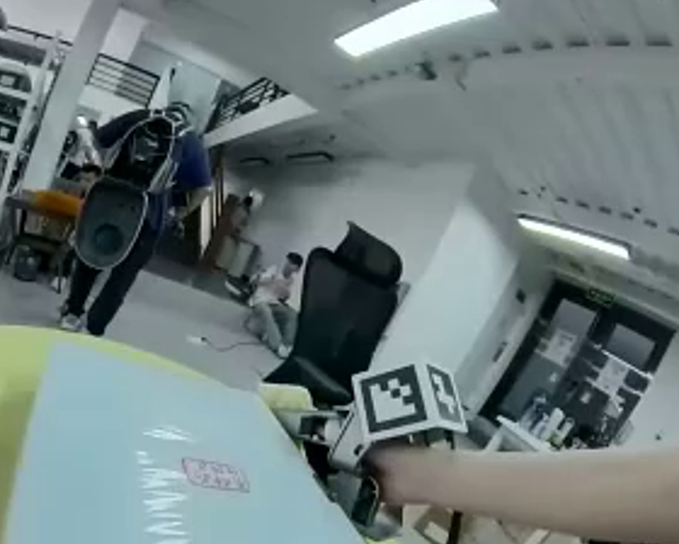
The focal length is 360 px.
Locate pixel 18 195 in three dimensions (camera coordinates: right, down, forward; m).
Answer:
(-2.325, -0.775, 2.186)

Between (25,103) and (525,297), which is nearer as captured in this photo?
(25,103)

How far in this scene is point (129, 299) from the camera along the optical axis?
3062 mm

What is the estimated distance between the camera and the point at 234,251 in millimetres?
6228

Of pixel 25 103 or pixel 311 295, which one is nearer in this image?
pixel 311 295

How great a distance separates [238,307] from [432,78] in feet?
9.10

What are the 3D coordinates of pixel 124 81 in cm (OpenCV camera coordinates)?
(-409.3, -433.9, 693.6)

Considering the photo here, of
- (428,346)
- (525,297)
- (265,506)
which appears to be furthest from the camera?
(525,297)

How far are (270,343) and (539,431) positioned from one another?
2.65 meters

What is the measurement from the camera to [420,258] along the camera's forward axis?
414.8 cm

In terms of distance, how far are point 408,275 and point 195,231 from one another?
146.38 inches

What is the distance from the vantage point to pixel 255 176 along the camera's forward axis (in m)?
7.20

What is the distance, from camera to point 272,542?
0.18 metres

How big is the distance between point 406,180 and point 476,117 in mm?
1356

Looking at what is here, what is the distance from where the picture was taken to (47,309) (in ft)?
6.46

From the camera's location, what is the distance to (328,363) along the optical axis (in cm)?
143.9

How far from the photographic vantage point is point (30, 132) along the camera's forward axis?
99.37 inches

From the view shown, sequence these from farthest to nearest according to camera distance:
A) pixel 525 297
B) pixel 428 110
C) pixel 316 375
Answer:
1. pixel 525 297
2. pixel 428 110
3. pixel 316 375

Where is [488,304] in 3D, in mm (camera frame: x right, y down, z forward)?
(1868, 343, 4806)

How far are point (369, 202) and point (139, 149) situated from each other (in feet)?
11.53

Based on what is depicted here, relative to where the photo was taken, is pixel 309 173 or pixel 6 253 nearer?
pixel 6 253

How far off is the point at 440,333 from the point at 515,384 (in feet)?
6.62

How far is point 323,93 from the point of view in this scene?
13.095 feet
